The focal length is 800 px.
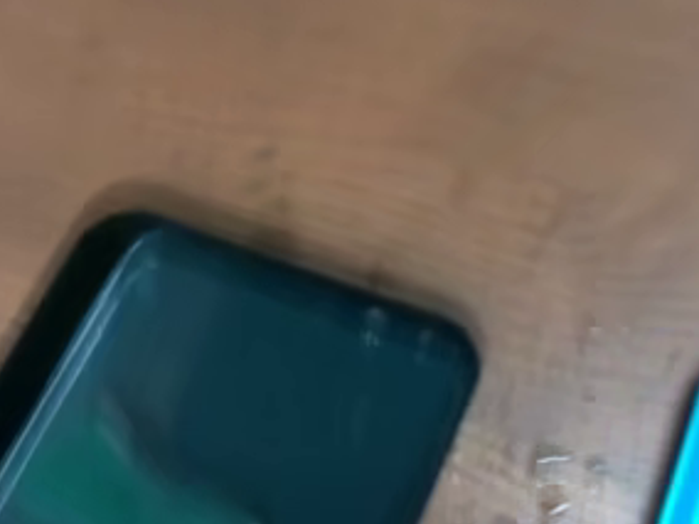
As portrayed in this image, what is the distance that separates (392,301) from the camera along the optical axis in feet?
1.191

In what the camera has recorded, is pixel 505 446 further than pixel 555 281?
No

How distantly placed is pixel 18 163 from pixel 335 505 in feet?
0.788

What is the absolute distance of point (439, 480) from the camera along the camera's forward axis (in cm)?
33.2

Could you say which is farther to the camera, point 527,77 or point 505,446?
point 527,77

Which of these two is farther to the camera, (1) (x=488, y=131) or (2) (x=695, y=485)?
(1) (x=488, y=131)

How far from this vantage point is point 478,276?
1.206 ft

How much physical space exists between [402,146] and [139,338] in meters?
0.155

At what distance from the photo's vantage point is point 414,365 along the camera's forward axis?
0.349 meters

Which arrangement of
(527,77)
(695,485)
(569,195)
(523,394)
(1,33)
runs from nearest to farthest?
(695,485)
(523,394)
(569,195)
(527,77)
(1,33)

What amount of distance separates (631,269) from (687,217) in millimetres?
39

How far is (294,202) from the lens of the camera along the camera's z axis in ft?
1.300

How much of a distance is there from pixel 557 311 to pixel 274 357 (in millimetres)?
129

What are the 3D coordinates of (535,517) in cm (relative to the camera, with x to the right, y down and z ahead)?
(7.7, 10.6, 32.0)

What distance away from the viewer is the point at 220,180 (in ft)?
1.336

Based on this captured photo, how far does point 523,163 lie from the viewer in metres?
0.388

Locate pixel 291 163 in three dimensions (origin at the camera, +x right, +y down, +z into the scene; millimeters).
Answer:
(-27, -48, 406)

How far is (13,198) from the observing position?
0.419m

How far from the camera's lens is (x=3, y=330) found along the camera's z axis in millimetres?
390

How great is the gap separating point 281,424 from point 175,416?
4.7 cm

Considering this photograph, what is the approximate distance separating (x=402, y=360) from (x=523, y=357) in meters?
0.054

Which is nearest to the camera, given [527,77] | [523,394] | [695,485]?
[695,485]

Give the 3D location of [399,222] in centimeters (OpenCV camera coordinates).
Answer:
(2.5, -1.9, 38.4)
